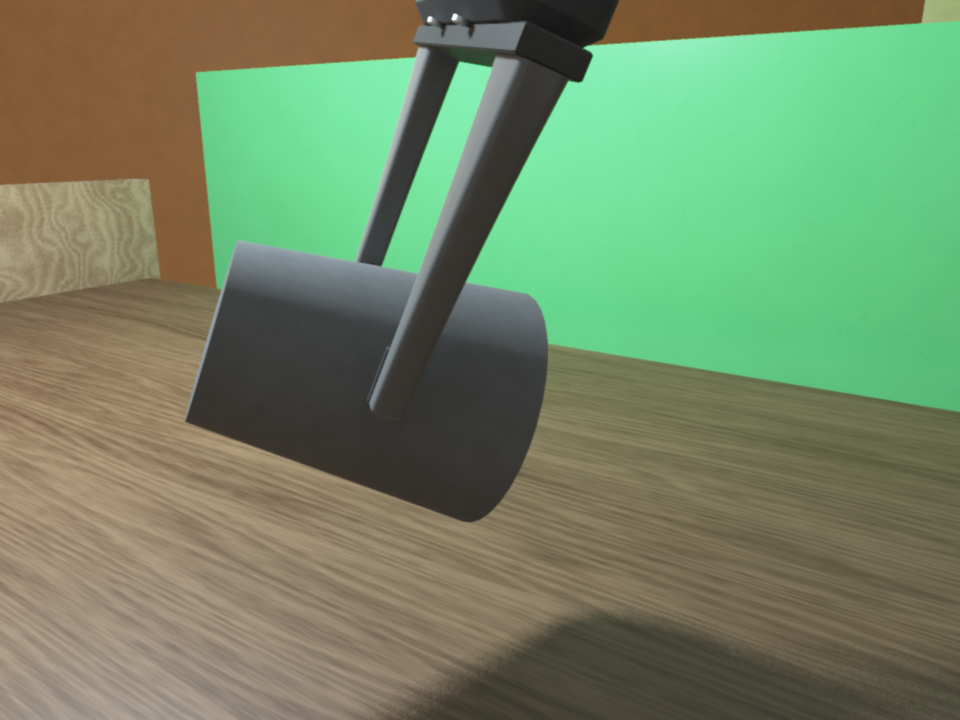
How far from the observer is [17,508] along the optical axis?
1.148 feet

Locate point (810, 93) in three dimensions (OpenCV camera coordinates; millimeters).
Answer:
(258, -208, 580)

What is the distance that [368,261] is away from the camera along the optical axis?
251 millimetres

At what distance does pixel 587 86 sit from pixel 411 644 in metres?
0.56

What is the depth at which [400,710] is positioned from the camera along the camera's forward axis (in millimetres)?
227

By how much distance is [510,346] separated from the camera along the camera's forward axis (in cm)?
20.6

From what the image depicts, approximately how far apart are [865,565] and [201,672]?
0.846ft

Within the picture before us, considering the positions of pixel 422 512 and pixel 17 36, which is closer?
pixel 422 512

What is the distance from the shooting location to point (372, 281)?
204mm

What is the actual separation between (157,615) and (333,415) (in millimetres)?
137

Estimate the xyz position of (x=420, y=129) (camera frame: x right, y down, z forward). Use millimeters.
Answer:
(-19, -74, 238)

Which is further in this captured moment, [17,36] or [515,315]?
[17,36]

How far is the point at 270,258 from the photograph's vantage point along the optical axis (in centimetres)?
19.7

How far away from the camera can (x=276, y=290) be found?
7.50 inches

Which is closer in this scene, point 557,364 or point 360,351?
point 360,351

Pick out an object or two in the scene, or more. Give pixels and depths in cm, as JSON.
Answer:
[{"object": "cup", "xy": [327, 358], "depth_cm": 19.0}]

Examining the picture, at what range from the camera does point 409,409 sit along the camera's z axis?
19.6 cm

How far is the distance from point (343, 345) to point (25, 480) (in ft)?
0.92
